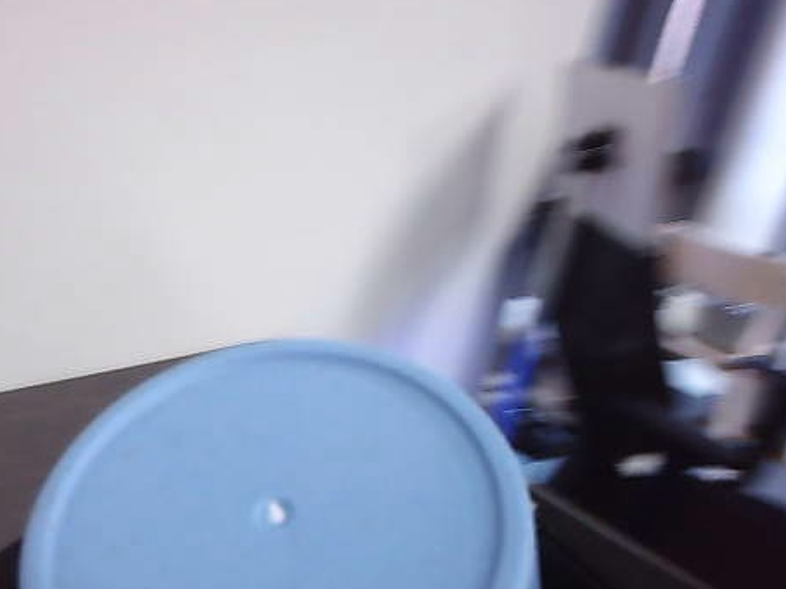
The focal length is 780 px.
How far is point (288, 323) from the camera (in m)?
1.026
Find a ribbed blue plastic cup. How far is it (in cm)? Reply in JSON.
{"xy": [279, 572], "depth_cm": 8.4}
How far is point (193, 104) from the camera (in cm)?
77.7
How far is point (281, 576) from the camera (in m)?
0.083
